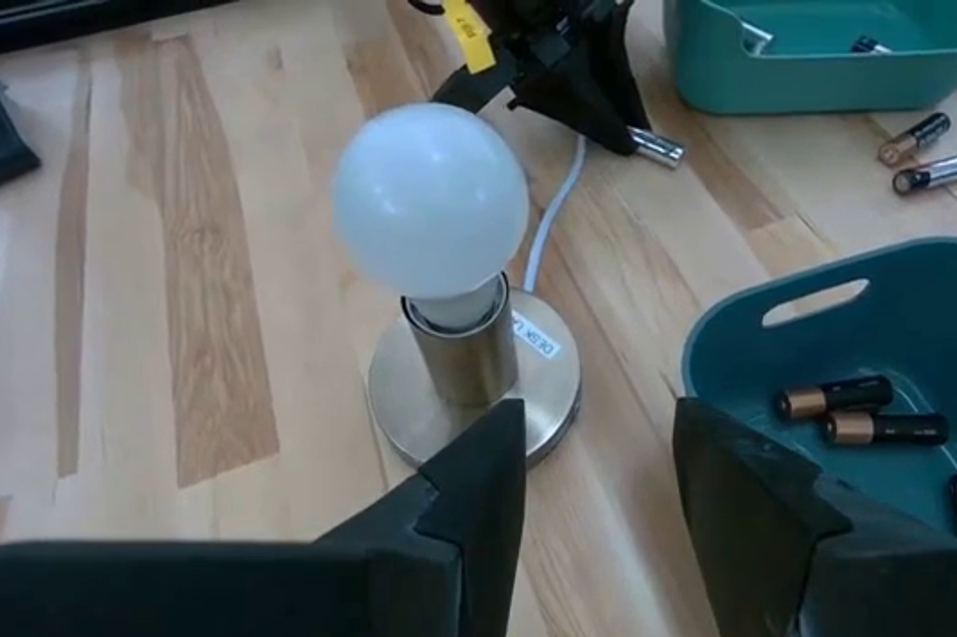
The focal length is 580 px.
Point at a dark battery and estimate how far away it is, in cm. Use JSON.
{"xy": [850, 427], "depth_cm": 25.0}
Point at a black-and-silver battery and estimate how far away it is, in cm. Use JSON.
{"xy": [947, 171], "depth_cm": 33.2}
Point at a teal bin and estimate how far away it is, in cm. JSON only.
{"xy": [807, 78], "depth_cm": 34.4}
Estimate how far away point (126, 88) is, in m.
0.42
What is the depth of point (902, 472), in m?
0.25
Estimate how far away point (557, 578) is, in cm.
23.4
